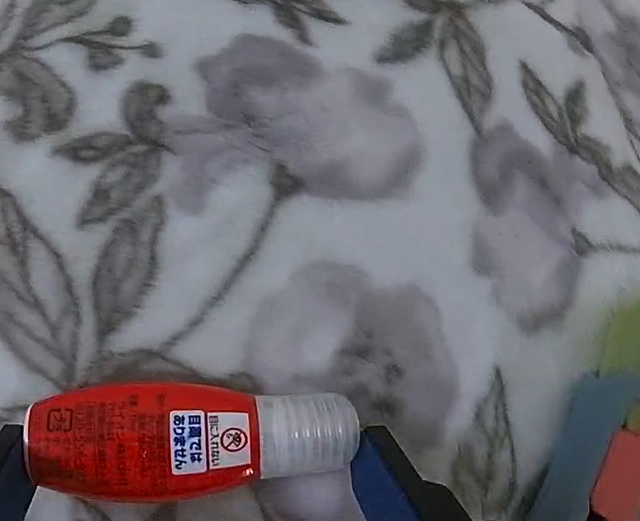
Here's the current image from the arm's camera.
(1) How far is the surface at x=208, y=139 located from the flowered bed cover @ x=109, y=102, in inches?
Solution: 1.1 in
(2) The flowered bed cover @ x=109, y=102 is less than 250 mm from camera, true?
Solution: yep
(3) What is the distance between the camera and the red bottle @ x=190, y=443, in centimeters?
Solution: 9.7 cm
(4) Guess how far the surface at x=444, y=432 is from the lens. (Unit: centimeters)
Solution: 12.6 cm
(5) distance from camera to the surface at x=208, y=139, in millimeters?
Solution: 122 mm
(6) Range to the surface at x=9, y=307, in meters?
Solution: 0.103 m
